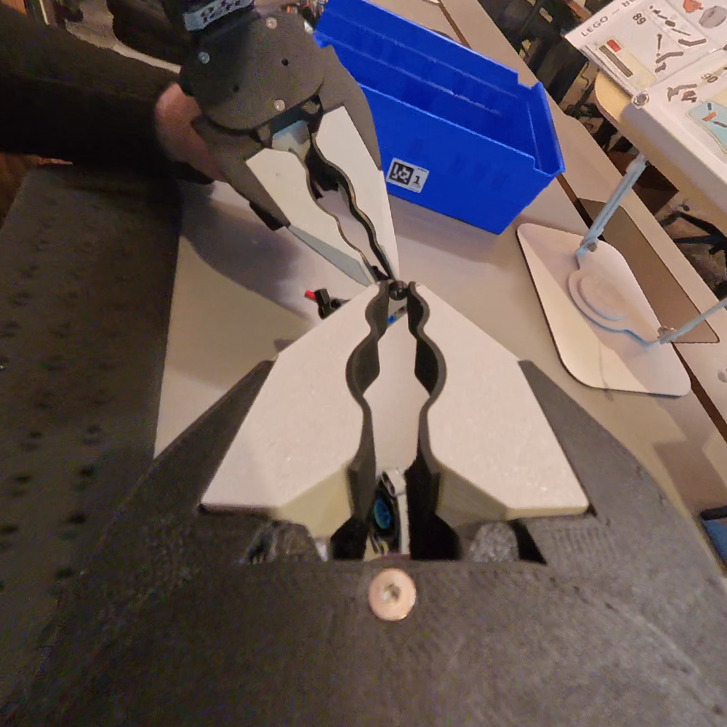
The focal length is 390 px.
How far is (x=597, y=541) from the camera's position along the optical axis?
0.195ft

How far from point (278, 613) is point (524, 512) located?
38 millimetres

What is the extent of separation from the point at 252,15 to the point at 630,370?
1.401ft

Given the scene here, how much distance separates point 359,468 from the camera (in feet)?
0.238

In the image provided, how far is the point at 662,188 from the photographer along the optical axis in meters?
1.923

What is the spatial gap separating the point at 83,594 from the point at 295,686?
0.108 feet

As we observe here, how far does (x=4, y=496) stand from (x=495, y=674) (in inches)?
9.38

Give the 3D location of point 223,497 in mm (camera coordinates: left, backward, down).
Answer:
(22, -69, 21)

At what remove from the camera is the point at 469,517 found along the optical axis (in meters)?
0.071

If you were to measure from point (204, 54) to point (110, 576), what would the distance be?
23.7 centimetres

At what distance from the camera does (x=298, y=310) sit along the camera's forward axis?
318 mm

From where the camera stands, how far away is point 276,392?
8.8 centimetres

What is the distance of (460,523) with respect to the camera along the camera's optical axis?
3.00 inches

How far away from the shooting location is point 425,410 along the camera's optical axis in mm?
82

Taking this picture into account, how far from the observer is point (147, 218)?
29.9 cm

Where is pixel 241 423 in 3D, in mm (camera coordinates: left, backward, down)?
(23, -81, 11)

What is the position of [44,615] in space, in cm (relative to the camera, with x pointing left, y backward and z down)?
(13.0, -18.9, 10.3)
